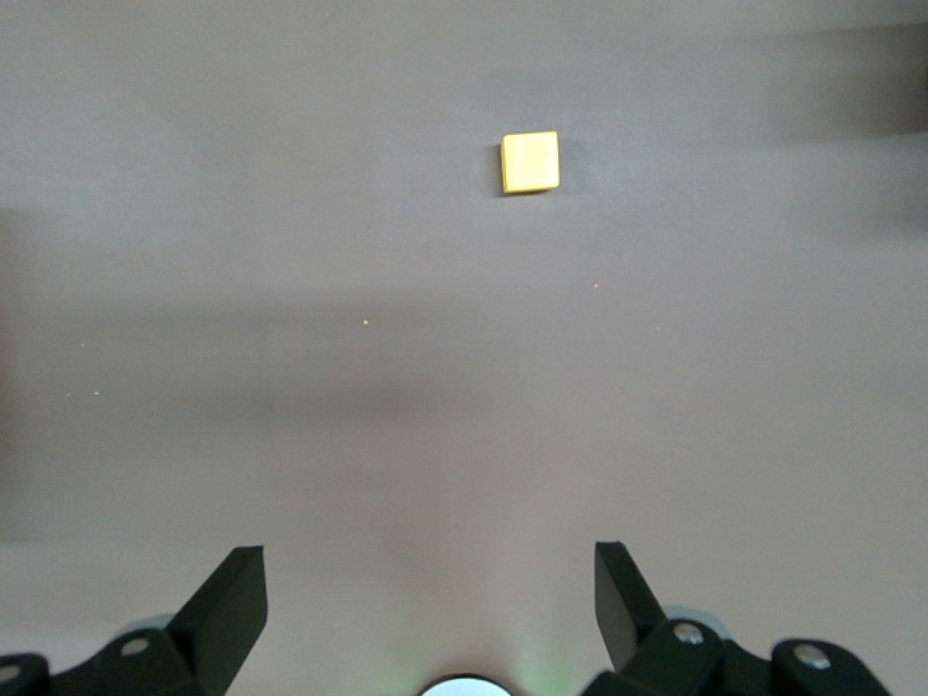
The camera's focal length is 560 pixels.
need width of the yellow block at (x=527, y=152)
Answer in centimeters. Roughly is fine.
5

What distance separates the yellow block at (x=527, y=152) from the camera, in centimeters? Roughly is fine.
53

